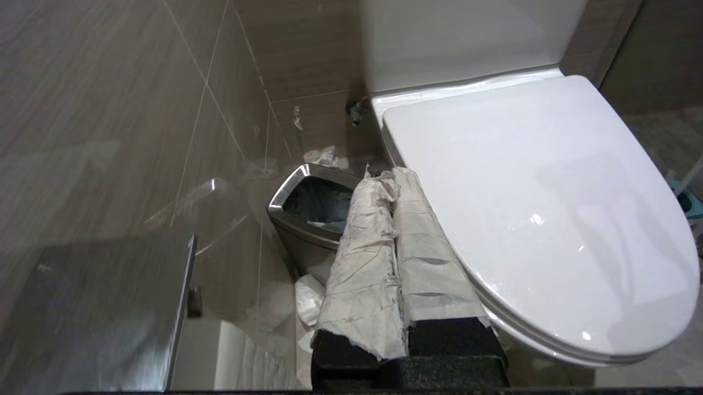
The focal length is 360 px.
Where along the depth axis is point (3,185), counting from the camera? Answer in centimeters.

23.0 cm

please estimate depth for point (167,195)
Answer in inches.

16.8 in

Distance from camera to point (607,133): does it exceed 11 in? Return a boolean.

true

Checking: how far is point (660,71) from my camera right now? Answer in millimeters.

1003 mm

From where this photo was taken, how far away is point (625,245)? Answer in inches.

18.8 in

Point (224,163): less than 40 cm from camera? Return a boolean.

false

